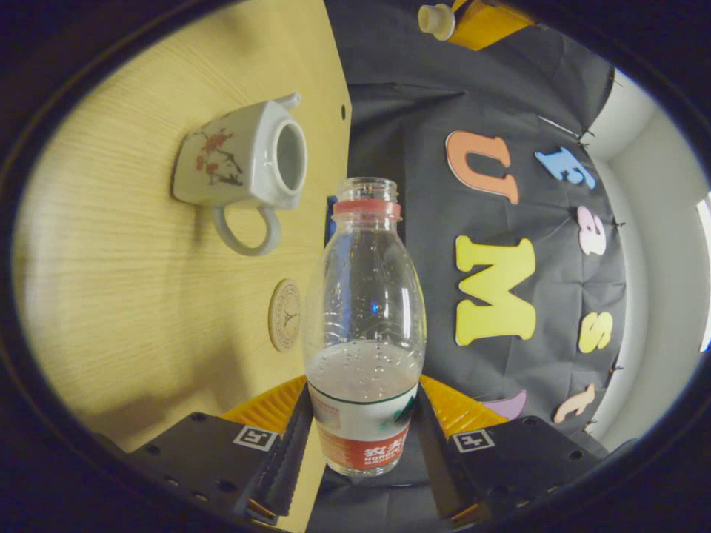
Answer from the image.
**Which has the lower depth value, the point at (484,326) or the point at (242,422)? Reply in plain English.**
Of the point at (484,326) and the point at (242,422), the lower depth value goes to the point at (242,422).

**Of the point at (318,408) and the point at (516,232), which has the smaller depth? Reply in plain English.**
The nearer to the camera, of the point at (318,408) and the point at (516,232), is the point at (318,408).

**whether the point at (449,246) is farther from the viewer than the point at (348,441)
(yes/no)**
yes

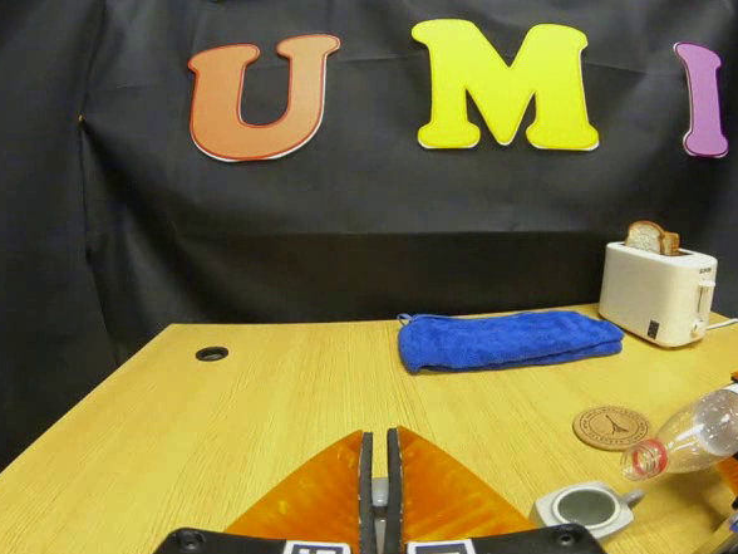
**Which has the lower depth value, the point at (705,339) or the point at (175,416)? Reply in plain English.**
Of the point at (705,339) and the point at (175,416), the lower depth value goes to the point at (175,416).

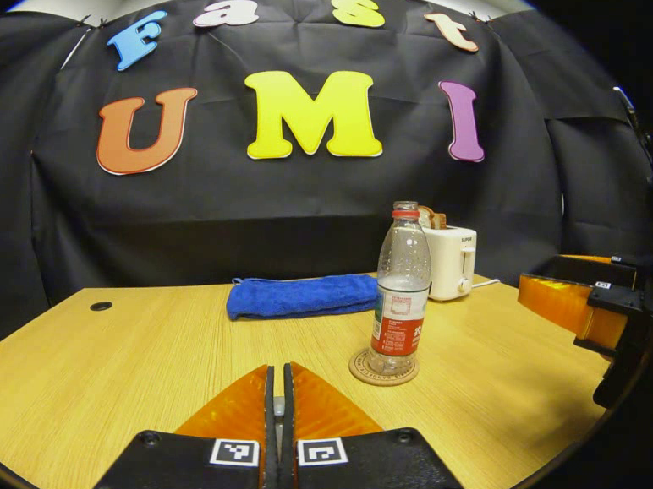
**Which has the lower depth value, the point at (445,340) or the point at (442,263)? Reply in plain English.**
Of the point at (445,340) and the point at (442,263), the lower depth value goes to the point at (445,340).

